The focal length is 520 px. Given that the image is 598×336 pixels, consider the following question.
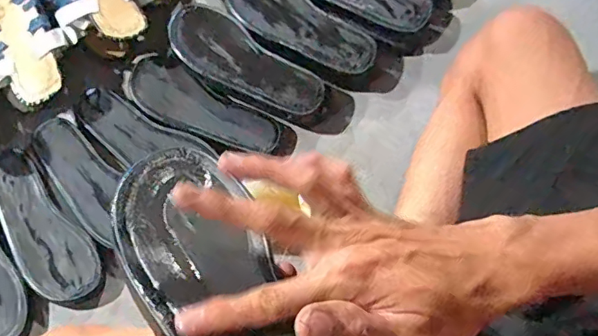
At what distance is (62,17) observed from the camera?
2.295ft

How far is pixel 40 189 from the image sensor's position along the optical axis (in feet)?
2.11

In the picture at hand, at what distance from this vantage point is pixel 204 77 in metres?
0.71

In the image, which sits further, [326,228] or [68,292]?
[68,292]

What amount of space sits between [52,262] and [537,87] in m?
0.58

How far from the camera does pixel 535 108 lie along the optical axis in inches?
22.30

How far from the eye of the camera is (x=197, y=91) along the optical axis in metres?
0.72

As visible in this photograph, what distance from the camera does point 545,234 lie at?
33.1cm

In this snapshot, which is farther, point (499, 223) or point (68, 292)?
point (68, 292)

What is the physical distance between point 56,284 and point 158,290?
0.39 meters

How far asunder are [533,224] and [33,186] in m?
0.58

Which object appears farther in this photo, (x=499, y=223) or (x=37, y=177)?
(x=37, y=177)

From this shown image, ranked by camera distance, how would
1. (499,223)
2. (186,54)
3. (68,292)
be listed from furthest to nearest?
(186,54)
(68,292)
(499,223)

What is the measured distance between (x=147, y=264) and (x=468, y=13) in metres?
0.66

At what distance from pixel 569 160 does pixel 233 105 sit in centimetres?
40.9

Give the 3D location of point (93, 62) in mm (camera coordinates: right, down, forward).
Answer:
(-299, -153, 728)

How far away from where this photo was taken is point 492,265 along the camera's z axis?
1.009 ft

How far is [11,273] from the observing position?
1.965 feet

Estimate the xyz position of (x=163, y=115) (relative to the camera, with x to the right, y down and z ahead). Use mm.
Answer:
(-191, -73, 709)

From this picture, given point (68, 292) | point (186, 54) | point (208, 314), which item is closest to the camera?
point (208, 314)

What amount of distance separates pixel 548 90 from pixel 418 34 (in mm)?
240

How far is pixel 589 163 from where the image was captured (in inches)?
22.03

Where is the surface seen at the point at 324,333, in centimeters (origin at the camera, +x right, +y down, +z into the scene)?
(1.2, 8.1, 24.9)
